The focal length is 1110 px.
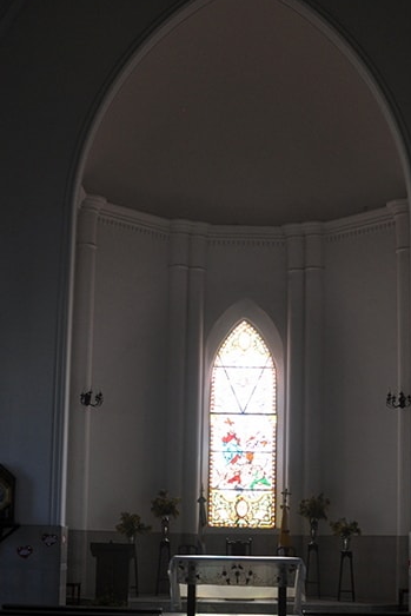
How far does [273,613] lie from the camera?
17.1 metres

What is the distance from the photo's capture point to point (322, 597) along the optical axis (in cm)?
2106

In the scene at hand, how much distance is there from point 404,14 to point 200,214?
794 cm

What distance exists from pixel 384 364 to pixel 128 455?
17.7ft

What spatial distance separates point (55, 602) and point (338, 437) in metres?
8.68

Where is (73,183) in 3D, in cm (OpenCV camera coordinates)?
(-192, -180, 1649)

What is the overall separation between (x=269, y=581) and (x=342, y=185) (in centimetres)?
969

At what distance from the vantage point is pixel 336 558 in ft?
69.8

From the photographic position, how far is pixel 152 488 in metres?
22.0

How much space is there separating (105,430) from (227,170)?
6.00 m

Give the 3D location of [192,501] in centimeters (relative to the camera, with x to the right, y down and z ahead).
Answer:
(-26, 387, 2201)

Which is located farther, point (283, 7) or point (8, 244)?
point (283, 7)

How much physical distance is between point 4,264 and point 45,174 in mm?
1445

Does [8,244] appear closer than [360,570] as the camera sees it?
Yes

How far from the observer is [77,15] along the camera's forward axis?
55.2ft

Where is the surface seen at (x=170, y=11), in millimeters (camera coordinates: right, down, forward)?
(-511, -4319, 16781)

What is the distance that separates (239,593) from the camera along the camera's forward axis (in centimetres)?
1680

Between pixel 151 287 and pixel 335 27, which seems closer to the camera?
pixel 335 27

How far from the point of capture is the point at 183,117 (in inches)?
890

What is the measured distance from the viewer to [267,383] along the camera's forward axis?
23.4 m

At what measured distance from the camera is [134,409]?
22313 millimetres
